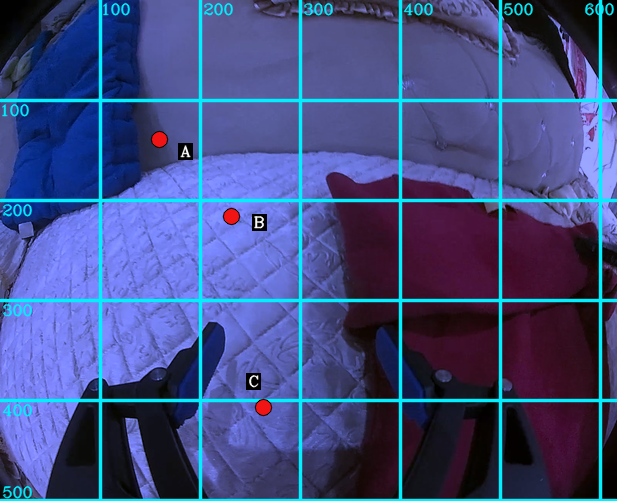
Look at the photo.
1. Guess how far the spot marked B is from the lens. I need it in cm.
23.5 centimeters.
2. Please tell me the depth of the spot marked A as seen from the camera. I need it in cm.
35.3 centimeters.
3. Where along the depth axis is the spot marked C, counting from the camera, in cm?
12.2 centimeters.
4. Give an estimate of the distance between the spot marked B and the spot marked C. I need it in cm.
18.3 centimeters.
